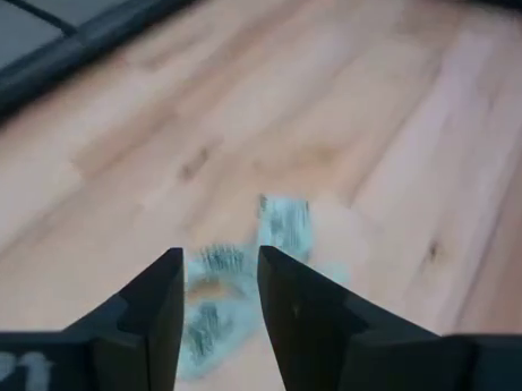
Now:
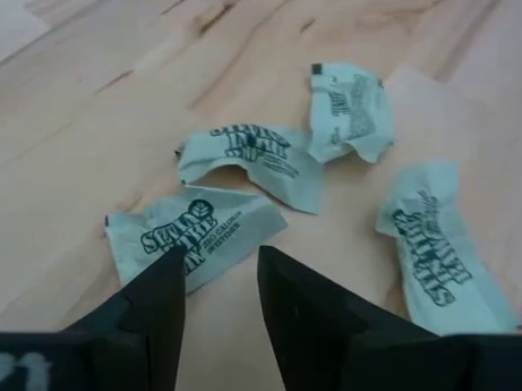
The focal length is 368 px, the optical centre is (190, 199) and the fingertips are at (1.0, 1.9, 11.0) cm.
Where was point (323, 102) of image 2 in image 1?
[266, 225]
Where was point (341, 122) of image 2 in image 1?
[278, 239]
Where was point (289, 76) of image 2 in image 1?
[245, 205]
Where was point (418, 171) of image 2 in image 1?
[329, 269]
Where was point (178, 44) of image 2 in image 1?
[171, 187]
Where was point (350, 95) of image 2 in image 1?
[284, 219]
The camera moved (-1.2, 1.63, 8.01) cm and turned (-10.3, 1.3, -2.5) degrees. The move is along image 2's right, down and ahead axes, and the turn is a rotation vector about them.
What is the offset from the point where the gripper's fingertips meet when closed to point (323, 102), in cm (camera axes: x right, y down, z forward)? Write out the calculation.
Match in image 1: (266, 225)
Lens distortion: small
With the camera's turn undone = (266, 225) rotated by (10.3, -1.3, 2.5) degrees = (258, 162)
Disparity in x = 258 − 323 = -65 px
Pixels from centre = 258 − 190 = 68 px
Depth = (focal length × move right − pixels from centre × move ahead) / disparity = (368 × (-1.2) − 68 × 8.01) / (-65) = (-441.6 − 544.68) / (-65) = -986.28 / (-65) = 15.2 cm
Right of the camera = (x − centre x) × depth / focal length = (323 − 190) × 15.2 / 368 = 5.5 cm
Down from the camera = (y − centre y) × depth / focal length = (102 − 199) × 15.2 / 368 = -4.0 cm
From the fingertips = (right, down, depth) − fingertips = (5.5, -4.0, 15.2) − (1.0, 1.9, 11.0) = (4.5, -5.9, 4.2) cm
If I closed now, would that point be between the fingertips? no
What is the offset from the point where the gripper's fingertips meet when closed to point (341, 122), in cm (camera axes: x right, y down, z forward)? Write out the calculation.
Match in image 1: (278, 239)
Lens distortion: small
With the camera's turn undone = (278, 239) rotated by (10.3, -1.3, 2.5) degrees = (268, 176)
Disparity in x = 268 − 341 = -73 px
Pixels from centre = 268 − 190 = 78 px
Depth = (focal length × move right − pixels from centre × move ahead) / disparity = (368 × (-1.2) − 78 × 8.01) / (-73) = (-441.6 − 624.78) / (-73) = -1066.38 / (-73) = 14.6 cm
Right of the camera = (x − centre x) × depth / focal length = (341 − 190) × 14.6 / 368 = 6.0 cm
Down from the camera = (y − centre y) × depth / focal length = (122 − 199) × 14.6 / 368 = -3.1 cm
From the fingertips = (right, down, depth) − fingertips = (6.0, -3.1, 14.6) − (1.0, 1.9, 11.0) = (5.0, -5.0, 3.6) cm
If I closed now, would that point be between the fingertips? no
